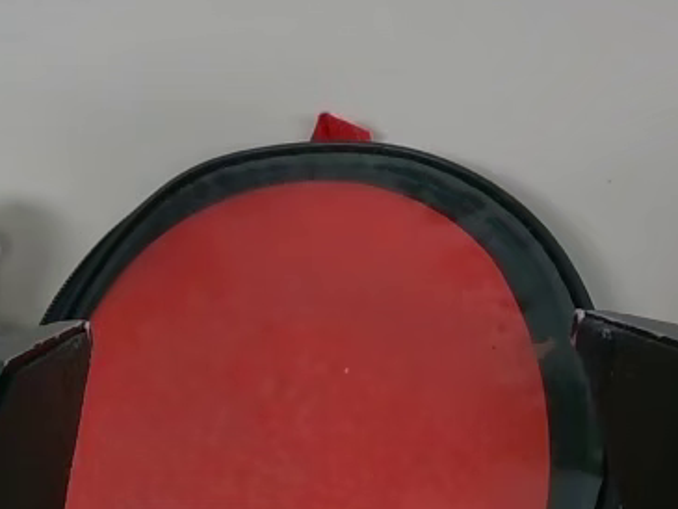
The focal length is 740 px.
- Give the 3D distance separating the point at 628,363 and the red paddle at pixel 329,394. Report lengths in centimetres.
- ~11.9 cm
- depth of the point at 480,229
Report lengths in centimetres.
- 23.5 cm from the camera.
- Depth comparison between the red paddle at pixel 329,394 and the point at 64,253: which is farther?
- It would be the point at 64,253.
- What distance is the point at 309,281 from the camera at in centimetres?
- It's roughly 21.9 cm from the lens.
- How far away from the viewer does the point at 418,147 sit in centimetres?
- It's 25.9 cm away.
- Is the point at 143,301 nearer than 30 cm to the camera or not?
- Yep
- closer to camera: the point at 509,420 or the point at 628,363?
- The point at 628,363 is nearer.
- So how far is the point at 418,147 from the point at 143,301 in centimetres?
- I get 10.7 cm.
